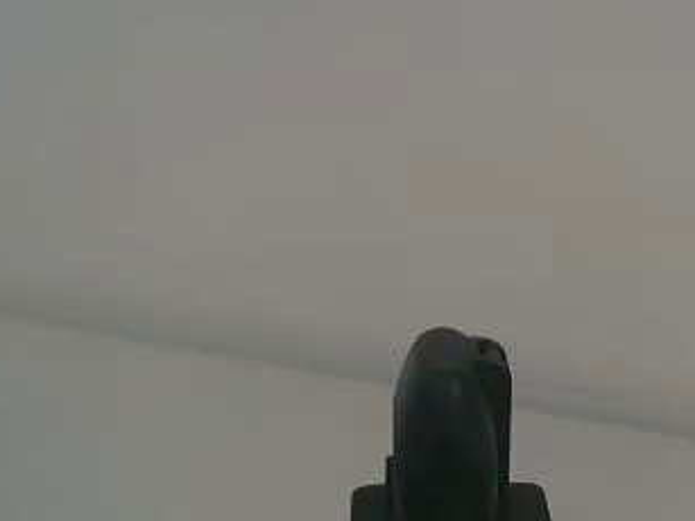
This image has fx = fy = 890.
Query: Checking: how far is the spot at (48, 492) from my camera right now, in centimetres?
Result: 42.2
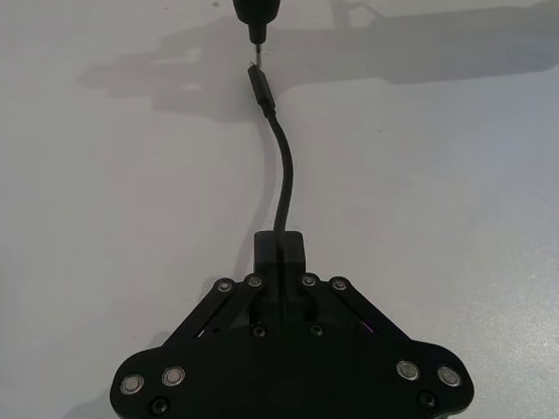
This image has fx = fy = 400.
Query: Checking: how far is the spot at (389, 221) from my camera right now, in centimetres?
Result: 21.1
